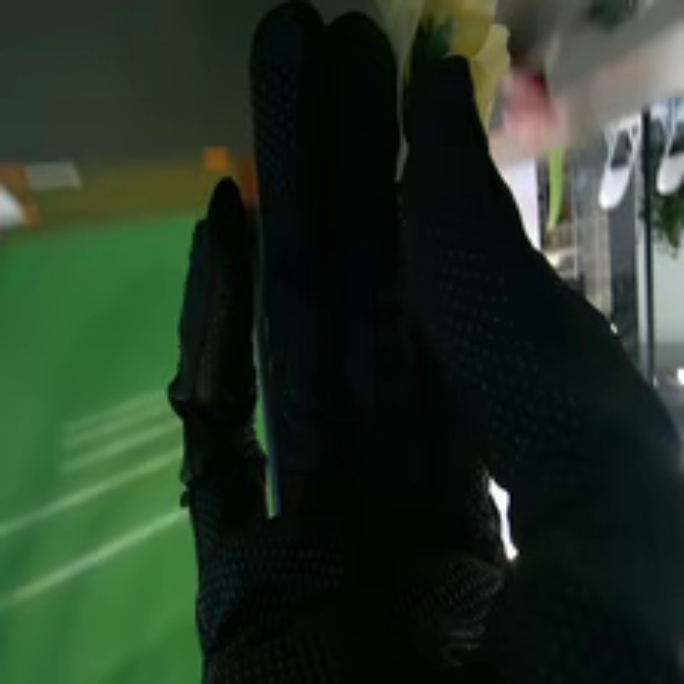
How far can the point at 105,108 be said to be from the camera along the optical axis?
0.588 ft

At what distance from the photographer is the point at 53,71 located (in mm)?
155

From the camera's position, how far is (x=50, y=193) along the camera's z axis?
9.19 inches

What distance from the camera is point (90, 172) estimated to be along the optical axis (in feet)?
0.74

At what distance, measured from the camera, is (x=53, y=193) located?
0.23 meters

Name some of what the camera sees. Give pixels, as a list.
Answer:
- yellow flower [490,65]
